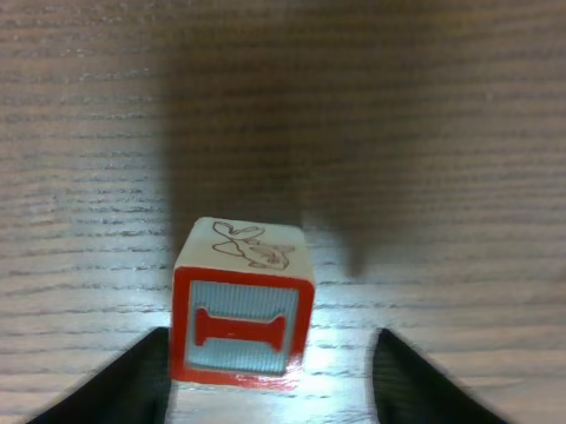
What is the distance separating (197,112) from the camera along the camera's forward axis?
0.10m

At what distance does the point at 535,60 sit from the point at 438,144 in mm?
30

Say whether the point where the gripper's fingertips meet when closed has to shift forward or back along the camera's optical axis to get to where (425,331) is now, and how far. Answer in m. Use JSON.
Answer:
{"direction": "forward", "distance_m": 0.024}

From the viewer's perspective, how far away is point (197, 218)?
0.10 metres

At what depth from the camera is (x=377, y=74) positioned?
0.313 ft

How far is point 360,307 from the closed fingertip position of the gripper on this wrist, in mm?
35

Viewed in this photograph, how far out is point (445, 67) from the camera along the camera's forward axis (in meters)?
0.10

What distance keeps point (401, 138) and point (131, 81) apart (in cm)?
7.0

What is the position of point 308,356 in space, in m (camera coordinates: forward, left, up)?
(0.120, -0.008, -0.045)

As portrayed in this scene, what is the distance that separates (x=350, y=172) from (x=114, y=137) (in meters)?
0.06

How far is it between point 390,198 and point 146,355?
0.235 feet

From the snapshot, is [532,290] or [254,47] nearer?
[254,47]

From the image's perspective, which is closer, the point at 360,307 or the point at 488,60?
the point at 488,60

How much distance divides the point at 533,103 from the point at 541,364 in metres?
0.08

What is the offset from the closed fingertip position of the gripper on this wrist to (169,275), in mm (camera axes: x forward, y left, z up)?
(14, 28, 16)

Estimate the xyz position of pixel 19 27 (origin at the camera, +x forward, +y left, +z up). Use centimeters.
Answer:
(8.8, 6.2, 4.4)

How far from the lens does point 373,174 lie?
10.3cm

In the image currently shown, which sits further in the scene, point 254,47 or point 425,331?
point 425,331

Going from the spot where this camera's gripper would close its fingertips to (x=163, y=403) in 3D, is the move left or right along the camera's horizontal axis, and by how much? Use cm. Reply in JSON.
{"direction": "left", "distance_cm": 2.3}

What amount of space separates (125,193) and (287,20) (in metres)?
0.06

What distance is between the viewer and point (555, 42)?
0.10 meters

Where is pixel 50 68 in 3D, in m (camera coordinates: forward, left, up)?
(0.091, 0.057, 0.035)

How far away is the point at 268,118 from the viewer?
97 millimetres

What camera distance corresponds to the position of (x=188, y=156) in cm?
9.9

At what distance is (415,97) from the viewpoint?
97 millimetres
